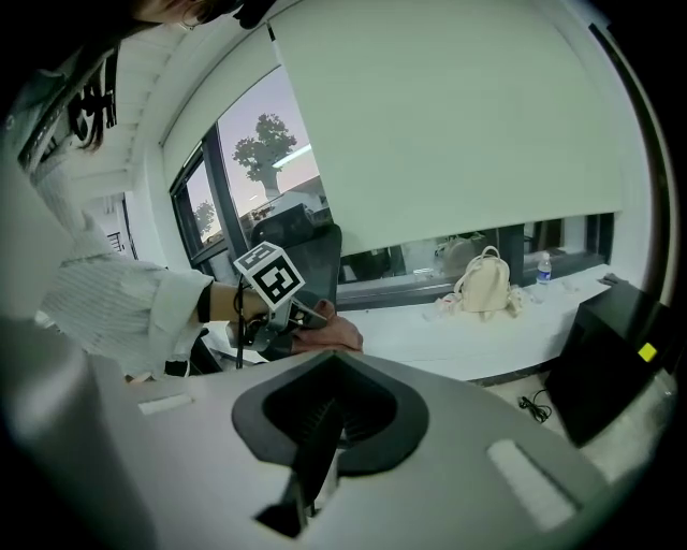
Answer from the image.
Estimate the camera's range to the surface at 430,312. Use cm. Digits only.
71.2
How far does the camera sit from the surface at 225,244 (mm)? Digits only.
1117
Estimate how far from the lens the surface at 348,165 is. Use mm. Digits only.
627
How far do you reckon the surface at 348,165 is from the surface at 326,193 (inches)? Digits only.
6.2
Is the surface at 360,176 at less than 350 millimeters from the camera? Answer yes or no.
no
